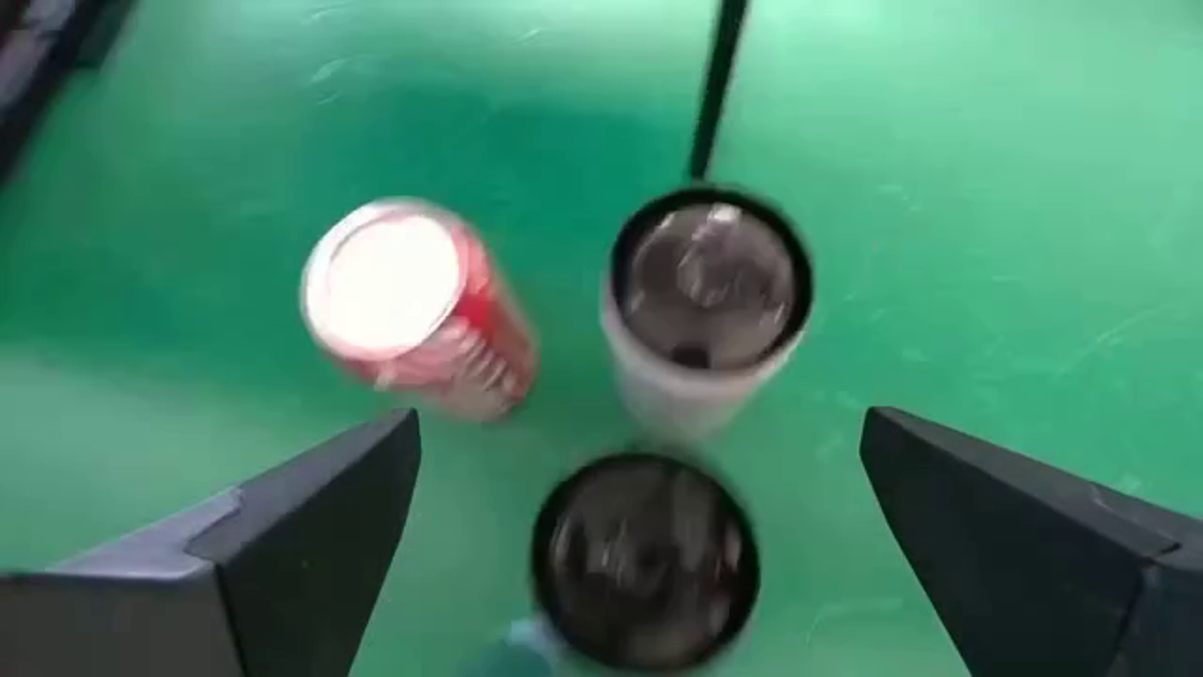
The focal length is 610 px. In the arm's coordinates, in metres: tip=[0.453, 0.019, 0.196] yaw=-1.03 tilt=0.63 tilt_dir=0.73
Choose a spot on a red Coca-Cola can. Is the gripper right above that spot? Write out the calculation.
Red Coca-Cola can: pixel (410, 313)
Going straight down, the gripper lands at: (679, 483)
Error right in the picture ≈ -0.083 m
Error up in the picture ≈ 0.050 m
Picture right, in the arm's axes = (cos(yaw), sin(yaw)) = (cos(-1.03), sin(-1.03)) = (0.515, -0.857)
Picture up, in the arm's axes = (-sin(yaw), cos(yaw)) = (0.857, 0.515)
Move = error right × picture right + error up × picture up = -0.083 × (0.515, -0.857) + 0.050 × (0.857, 0.515) = (0.000, 0.097) m
Goal = tip + move = (0.453, 0.019) + (0.000, 0.097) = (0.453, 0.116) m
Distance to move = √(0.000² + 0.097²) = 0.097 m
Lined up (within 0.02 m)? 0.097 ≥ 0.02, so no
